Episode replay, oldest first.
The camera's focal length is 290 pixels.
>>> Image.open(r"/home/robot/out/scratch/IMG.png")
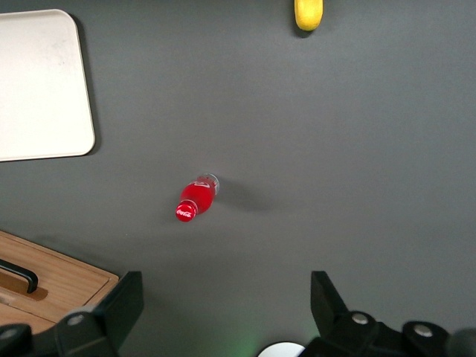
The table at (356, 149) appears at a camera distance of 0.569 m.
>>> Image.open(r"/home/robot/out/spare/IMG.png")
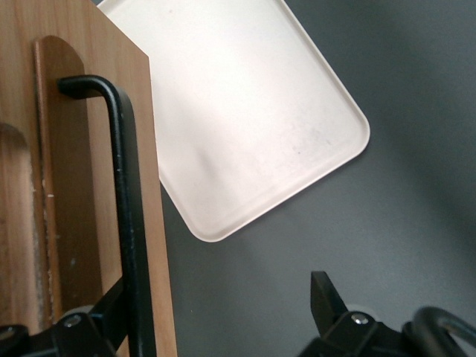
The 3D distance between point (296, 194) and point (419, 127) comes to 0.176 m.
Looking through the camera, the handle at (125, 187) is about 0.130 m away.
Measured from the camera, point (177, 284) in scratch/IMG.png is 0.628 m away.
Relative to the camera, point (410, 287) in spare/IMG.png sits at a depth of 0.358 m.
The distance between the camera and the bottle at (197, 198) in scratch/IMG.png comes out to 0.440 m.
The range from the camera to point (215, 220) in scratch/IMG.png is 0.601 m.
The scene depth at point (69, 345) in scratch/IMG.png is 0.082 m.
